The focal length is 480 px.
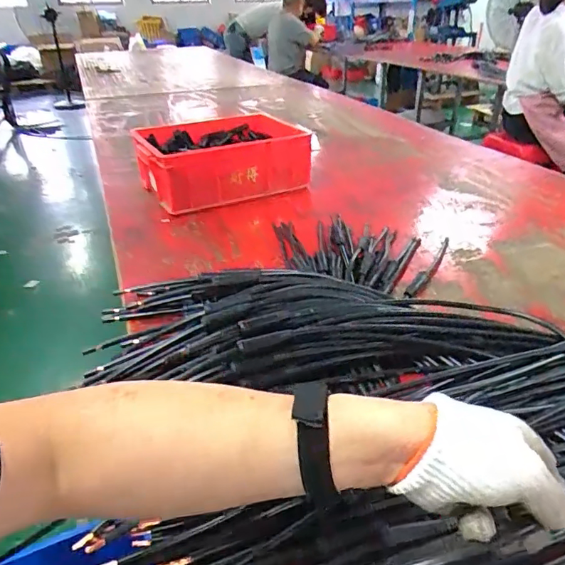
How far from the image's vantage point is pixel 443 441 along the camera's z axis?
31.2 cm

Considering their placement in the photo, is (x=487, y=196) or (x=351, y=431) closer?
(x=351, y=431)

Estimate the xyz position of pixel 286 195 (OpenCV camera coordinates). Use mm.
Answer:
(10, -229, 1255)

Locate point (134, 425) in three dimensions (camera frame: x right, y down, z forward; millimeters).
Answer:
(-99, 96, 319)

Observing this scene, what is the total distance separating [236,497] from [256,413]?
5.9 centimetres

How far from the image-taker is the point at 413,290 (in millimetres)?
840

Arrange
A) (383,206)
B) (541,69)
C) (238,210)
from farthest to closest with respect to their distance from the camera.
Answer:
(541,69) > (383,206) > (238,210)

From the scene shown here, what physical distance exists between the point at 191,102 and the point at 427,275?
1.733 m

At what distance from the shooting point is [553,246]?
3.296 ft

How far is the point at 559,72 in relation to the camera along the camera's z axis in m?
2.228

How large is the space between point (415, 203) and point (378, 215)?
0.350ft

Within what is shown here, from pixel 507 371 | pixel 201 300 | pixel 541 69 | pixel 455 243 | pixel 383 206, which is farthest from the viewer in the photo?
pixel 541 69

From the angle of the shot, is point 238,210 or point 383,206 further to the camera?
point 383,206

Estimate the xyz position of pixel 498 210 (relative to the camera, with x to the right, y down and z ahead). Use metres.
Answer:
(0.539, -0.180, 1.193)

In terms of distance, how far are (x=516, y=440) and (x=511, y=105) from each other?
2514 mm

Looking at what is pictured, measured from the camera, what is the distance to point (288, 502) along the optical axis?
45.7 centimetres

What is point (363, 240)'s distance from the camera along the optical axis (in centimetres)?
96.2

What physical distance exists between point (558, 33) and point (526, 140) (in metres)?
0.562

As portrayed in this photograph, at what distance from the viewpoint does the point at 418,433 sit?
316mm

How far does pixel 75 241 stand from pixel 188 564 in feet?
8.329

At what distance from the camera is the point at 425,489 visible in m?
0.320

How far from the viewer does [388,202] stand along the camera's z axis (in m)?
1.359

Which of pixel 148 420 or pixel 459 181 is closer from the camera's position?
pixel 148 420
